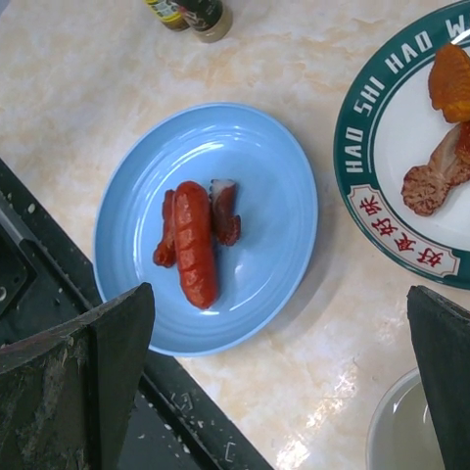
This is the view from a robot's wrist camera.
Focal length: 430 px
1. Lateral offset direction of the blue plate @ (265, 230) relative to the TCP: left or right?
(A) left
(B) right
(A)
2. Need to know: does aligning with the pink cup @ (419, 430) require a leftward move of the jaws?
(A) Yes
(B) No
(B)
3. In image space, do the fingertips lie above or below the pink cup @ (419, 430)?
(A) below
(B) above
(B)
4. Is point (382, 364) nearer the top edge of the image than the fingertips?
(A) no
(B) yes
(A)
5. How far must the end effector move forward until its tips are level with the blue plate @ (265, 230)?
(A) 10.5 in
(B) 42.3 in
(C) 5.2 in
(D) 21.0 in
(C)
